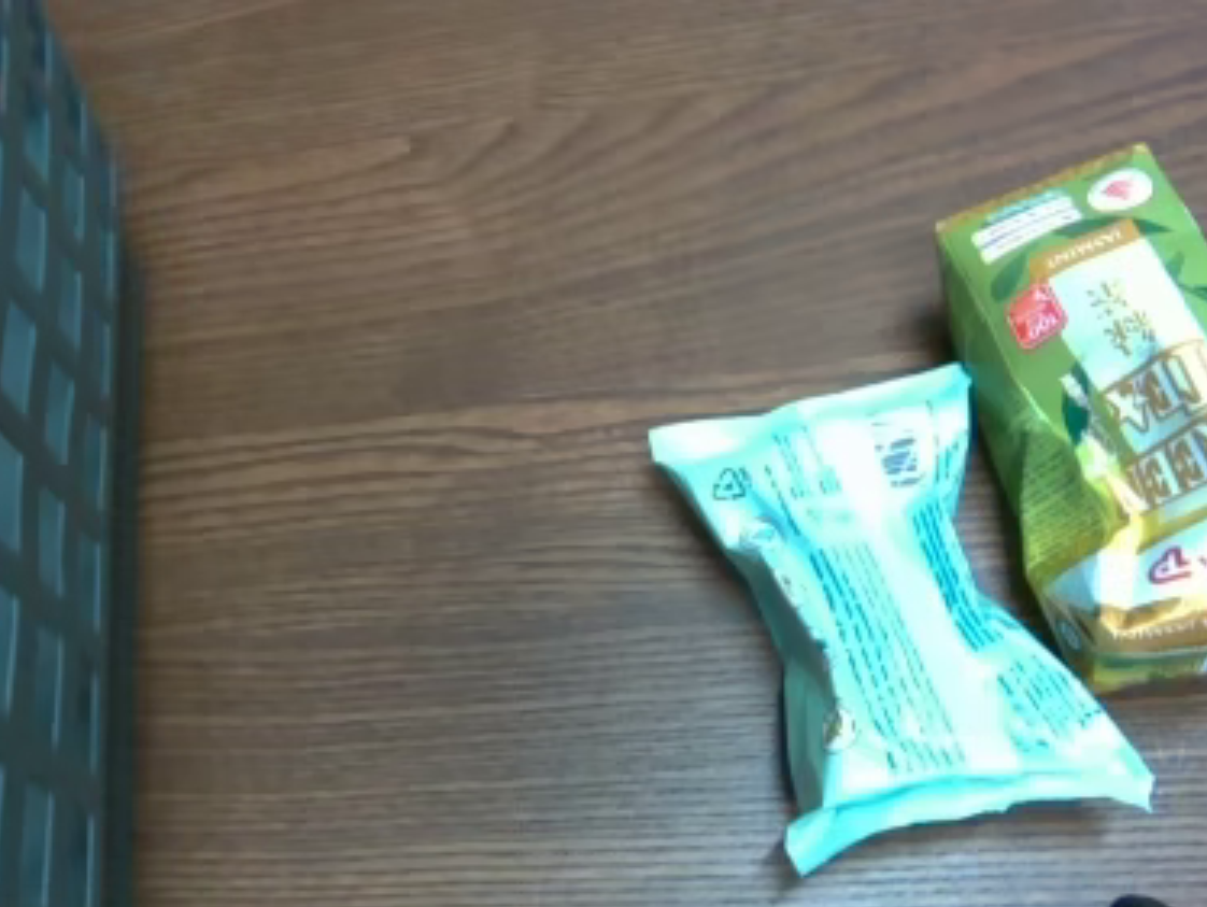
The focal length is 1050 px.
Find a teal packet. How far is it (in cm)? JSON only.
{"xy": [947, 727], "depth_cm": 23.7}
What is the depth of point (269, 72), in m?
0.414
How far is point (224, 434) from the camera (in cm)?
34.7
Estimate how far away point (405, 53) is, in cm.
40.6
